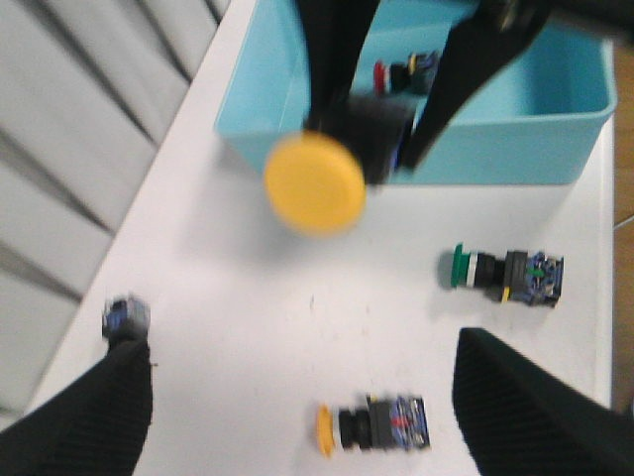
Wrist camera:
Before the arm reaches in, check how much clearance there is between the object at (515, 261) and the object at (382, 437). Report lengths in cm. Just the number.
11.6
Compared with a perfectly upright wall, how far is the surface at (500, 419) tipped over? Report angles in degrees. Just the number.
22
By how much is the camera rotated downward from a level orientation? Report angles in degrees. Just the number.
58
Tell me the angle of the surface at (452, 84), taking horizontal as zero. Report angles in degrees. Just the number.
67
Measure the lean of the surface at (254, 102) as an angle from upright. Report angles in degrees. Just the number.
2
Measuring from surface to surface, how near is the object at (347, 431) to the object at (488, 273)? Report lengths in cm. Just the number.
13.1
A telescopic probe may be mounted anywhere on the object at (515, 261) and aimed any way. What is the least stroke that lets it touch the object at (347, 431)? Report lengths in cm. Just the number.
14.3
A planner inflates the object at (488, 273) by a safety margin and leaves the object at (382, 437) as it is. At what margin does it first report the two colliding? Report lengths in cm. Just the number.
10.7
